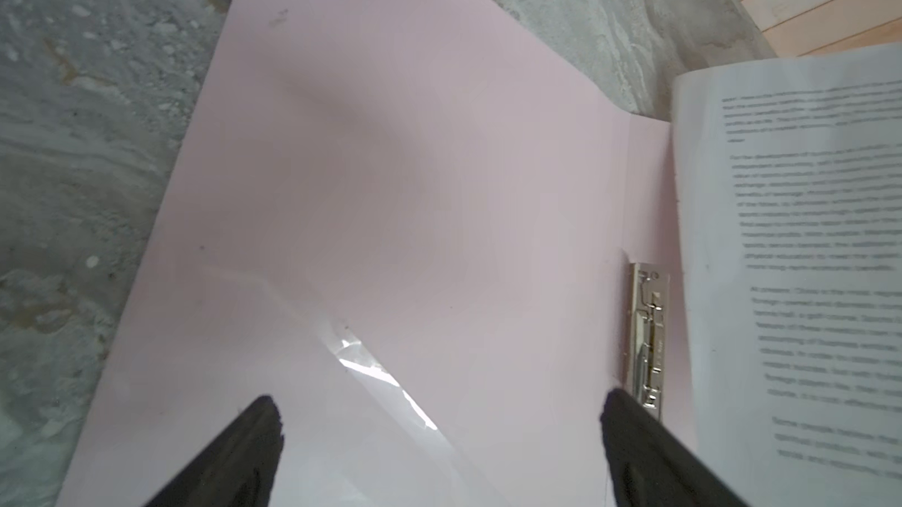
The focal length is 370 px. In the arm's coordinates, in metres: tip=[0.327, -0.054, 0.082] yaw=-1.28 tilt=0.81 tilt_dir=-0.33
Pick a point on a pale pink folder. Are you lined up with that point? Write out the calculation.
Pale pink folder: pixel (415, 190)
Going straight down, the gripper lands at: (345, 356)
Gap right in the image ≈ 0.031 m
Gap up in the image ≈ 0.069 m
Image right, in the arm's axes = (cos(yaw), sin(yaw)) = (cos(-1.28), sin(-1.28)) = (0.287, -0.958)
Image up, in the arm's axes = (-sin(yaw), cos(yaw)) = (0.958, 0.287)
Move = gap right · image right + gap up · image up = 0.031 · (0.287, -0.958) + 0.069 · (0.958, 0.287) = (0.075, -0.010) m
Target = tip + move = (0.327, -0.054) + (0.075, -0.010) = (0.402, -0.064) m
Distance to move = √(0.075² + (-0.010)²) = 0.076 m
Lined up (within 0.02 m)? 0.076 ≥ 0.02, so no
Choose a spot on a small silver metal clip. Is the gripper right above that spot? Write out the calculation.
Small silver metal clip: pixel (649, 282)
Going straight down, the gripper lands at: (345, 356)
Gap right in the image ≈ 0.207 m
Gap up in the image ≈ 0.024 m
Image right, in the arm's axes = (cos(yaw), sin(yaw)) = (cos(-1.28), sin(-1.28)) = (0.287, -0.958)
Image up, in the arm's axes = (-sin(yaw), cos(yaw)) = (0.958, 0.287)
Move = gap right · image right + gap up · image up = 0.207 · (0.287, -0.958) + 0.024 · (0.958, 0.287) = (0.082, -0.191) m
Target = tip + move = (0.327, -0.054) + (0.082, -0.191) = (0.409, -0.245) m
Distance to move = √(0.082² + (-0.191)²) = 0.208 m
Lined up (within 0.02 m)? 0.208 ≥ 0.02, so no
